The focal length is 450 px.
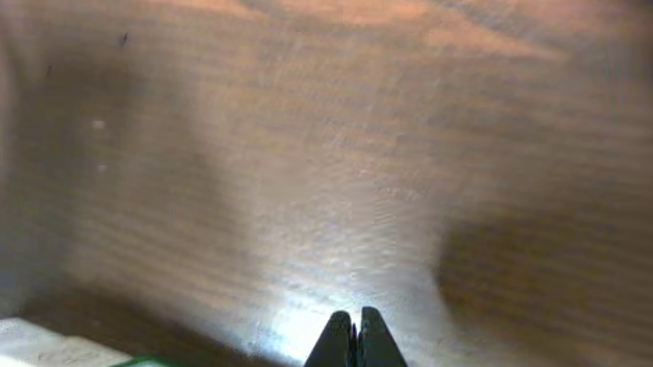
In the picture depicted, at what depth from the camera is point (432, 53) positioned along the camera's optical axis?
14.2cm

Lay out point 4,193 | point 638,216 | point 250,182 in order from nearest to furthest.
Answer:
1. point 638,216
2. point 250,182
3. point 4,193

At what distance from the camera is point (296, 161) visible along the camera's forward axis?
5.95 inches

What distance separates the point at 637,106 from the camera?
121 mm

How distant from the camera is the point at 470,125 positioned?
0.443 feet

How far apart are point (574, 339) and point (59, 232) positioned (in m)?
0.182

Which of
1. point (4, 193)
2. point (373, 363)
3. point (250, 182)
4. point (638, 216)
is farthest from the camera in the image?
point (4, 193)

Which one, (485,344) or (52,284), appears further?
(52,284)

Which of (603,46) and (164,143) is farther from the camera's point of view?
(164,143)

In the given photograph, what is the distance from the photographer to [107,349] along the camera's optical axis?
160 mm

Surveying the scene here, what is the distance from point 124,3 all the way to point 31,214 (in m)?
0.092

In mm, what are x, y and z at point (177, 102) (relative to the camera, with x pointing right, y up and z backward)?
(-55, 30, -169)

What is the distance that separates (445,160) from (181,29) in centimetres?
11.1

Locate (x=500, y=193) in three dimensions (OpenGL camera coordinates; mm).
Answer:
(51, -3, -130)

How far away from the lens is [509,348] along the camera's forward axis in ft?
0.404

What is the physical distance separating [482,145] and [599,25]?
1.91 inches

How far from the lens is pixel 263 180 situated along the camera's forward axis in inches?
6.06

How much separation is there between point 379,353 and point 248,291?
83 mm

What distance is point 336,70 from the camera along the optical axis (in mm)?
151

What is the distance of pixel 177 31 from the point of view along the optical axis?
174mm

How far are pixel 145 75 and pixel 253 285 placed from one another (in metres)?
0.091

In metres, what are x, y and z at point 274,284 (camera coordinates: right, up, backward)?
(-0.017, -0.033, -0.147)

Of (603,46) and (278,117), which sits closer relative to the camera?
(603,46)
